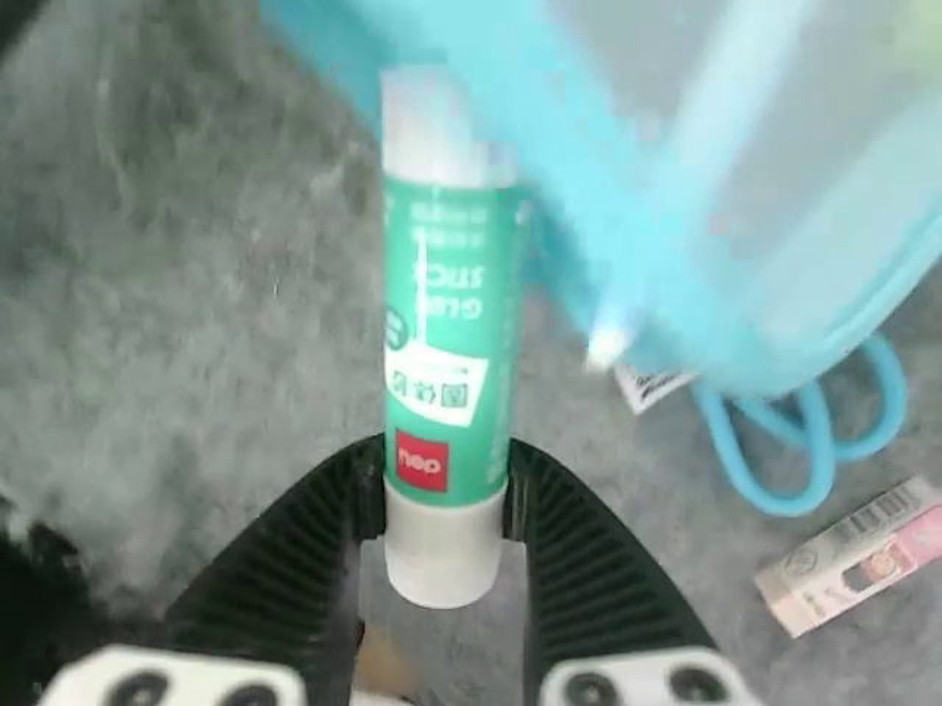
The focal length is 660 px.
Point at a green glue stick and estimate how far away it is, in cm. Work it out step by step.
Location: (445, 339)
Endpoints: (386, 337), (517, 336)
Size in the image = √((517 − 386)² + (337 − 336)²) = 131 px
True size ≈ 2.1 cm
Distance from the camera = focal length × true size / size in the image = 660 × 2.1 / 131 = 10.6 cm
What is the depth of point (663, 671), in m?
0.077
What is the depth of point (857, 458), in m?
0.199
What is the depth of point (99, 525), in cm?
21.5
